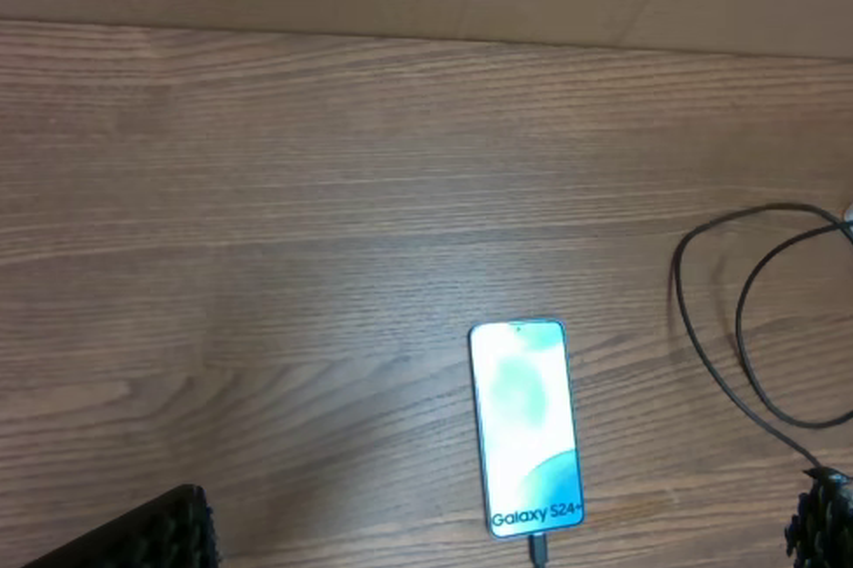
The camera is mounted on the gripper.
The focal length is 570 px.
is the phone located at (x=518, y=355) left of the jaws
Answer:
no
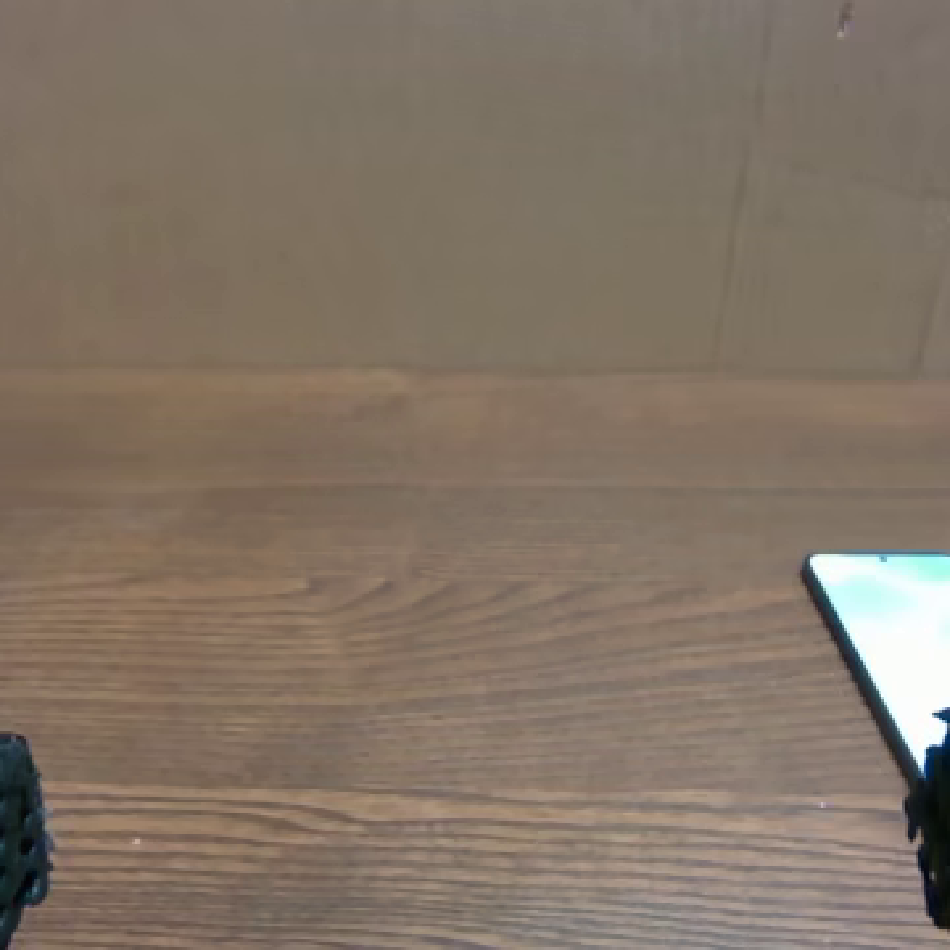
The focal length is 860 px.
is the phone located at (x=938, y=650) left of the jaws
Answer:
no
